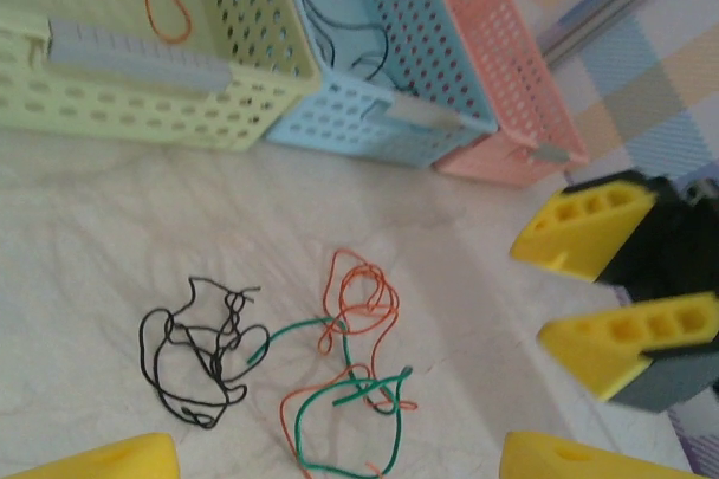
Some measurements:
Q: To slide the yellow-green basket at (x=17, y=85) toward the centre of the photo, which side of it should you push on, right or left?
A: Left.
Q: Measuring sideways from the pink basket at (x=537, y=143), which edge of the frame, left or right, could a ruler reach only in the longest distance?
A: Left.
